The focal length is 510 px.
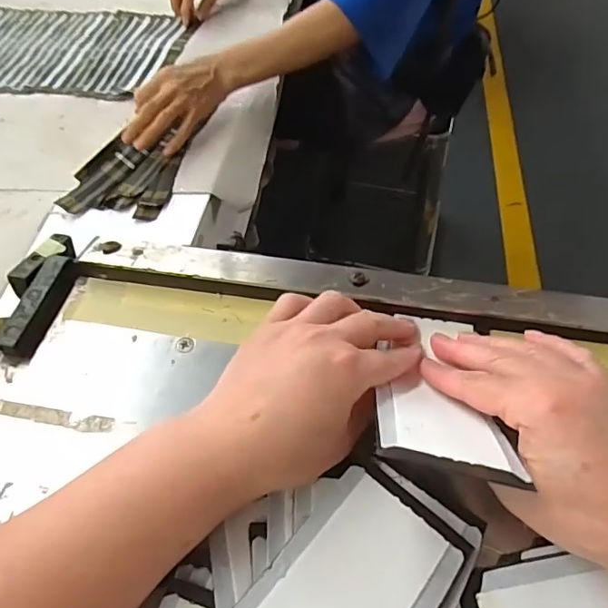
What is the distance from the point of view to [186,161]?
65.7 centimetres

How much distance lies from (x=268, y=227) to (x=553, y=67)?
66.22 inches

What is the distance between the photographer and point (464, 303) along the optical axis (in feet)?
1.15

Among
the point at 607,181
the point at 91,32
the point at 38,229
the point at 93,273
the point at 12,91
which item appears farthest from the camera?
the point at 607,181

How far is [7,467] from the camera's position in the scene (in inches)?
11.14

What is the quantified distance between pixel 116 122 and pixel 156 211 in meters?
0.24

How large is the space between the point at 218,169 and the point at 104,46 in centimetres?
40.9

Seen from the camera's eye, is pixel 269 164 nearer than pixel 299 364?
No

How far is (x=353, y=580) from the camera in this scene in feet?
0.76

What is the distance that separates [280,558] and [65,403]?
0.550 ft

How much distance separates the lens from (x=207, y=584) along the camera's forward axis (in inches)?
9.09

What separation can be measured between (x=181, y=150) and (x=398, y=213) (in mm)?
1005

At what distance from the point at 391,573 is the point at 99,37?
94.5 centimetres

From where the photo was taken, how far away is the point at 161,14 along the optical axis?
0.94 metres

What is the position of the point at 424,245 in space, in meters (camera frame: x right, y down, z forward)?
(0.328, -0.157, 1.436)

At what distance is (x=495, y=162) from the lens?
1.85 meters

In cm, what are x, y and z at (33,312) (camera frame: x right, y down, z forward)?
(-18.5, 0.6, 34.2)

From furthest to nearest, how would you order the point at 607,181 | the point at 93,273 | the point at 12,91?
the point at 607,181 → the point at 12,91 → the point at 93,273

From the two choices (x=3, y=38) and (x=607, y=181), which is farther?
(x=607, y=181)

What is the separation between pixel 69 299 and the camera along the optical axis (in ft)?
1.19

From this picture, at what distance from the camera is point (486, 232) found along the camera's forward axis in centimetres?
165.1

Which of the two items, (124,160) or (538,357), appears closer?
(538,357)

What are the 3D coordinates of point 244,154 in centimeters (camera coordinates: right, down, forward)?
(-7.7, -19.0, 66.9)
